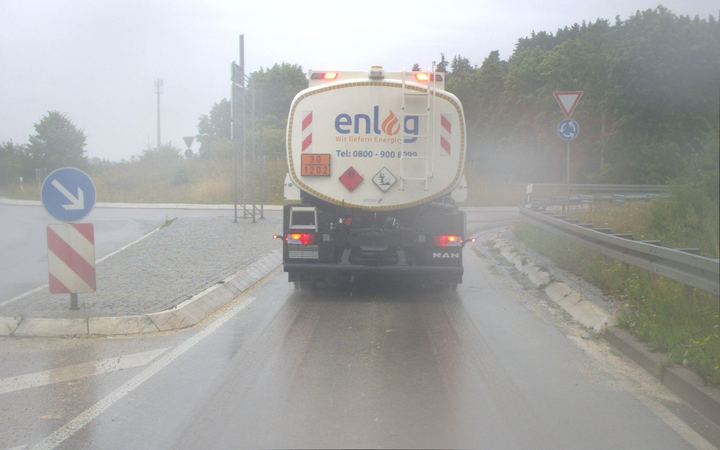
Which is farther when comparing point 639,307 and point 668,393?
point 639,307

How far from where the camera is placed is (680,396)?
9.77m

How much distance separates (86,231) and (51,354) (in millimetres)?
1361

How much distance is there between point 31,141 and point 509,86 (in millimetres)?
6333

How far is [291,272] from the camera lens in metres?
16.8

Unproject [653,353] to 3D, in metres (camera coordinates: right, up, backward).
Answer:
(2.61, -1.16, -11.33)

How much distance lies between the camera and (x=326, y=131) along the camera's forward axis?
16.9m

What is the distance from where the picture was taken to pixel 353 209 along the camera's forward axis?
55.6 ft

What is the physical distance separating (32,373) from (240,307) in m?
3.59

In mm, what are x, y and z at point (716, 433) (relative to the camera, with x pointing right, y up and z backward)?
(2307, -1360, -8272)

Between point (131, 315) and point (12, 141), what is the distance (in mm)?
2227

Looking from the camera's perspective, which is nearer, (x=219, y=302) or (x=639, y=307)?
(x=219, y=302)

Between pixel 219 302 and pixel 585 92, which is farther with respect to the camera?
pixel 585 92

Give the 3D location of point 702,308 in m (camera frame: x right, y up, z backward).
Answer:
(3.27, -0.83, -12.19)

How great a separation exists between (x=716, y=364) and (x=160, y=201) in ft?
22.0

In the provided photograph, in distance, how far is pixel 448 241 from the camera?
54.0 ft

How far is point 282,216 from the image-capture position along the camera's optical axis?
55.3 ft

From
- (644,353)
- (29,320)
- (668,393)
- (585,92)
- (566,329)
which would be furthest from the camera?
(585,92)

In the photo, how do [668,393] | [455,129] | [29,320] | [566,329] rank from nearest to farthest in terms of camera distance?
[668,393] < [29,320] < [566,329] < [455,129]

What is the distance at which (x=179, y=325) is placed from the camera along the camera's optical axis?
45.1 ft

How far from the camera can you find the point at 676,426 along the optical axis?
28.3 ft

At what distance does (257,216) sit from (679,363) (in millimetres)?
7738

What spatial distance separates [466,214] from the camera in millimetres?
16818
